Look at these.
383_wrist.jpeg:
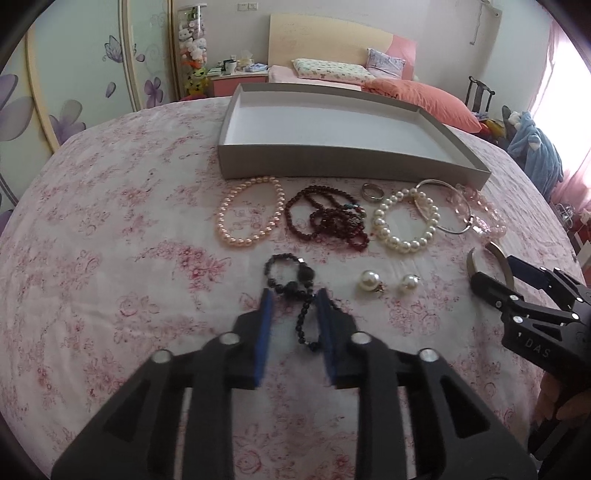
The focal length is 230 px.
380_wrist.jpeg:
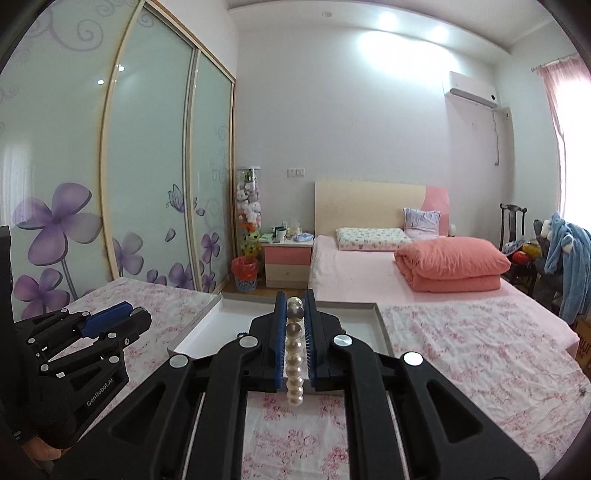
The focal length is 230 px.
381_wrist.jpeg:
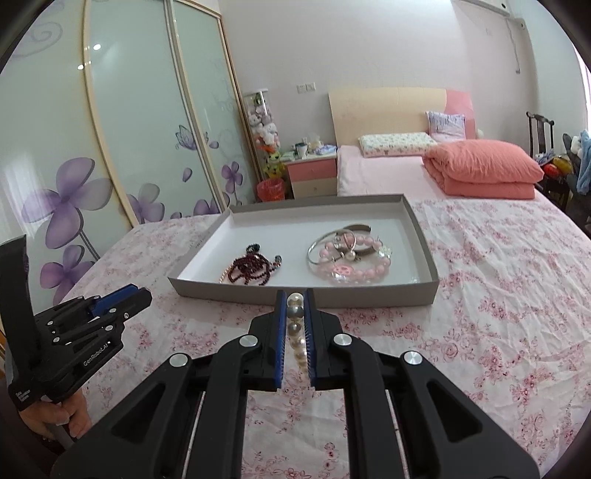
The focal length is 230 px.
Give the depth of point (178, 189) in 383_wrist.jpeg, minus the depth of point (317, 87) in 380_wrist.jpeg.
-187.1 cm
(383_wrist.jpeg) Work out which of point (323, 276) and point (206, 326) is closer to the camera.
point (206, 326)
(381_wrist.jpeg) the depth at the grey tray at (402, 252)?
27.5 cm
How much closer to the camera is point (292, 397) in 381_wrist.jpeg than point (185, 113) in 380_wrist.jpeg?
122.0 cm
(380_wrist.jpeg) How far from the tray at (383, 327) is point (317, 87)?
246.8 cm
